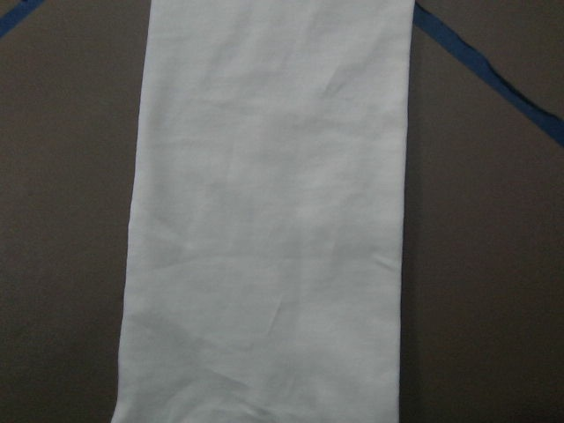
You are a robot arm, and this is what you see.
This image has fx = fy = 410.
point (385, 363) distance to camera (m): 0.167
point (481, 136) distance from point (544, 205) (m): 0.040
distance between point (256, 148) and point (381, 304) (m): 0.088
point (381, 304) z distance from camera (m): 0.172
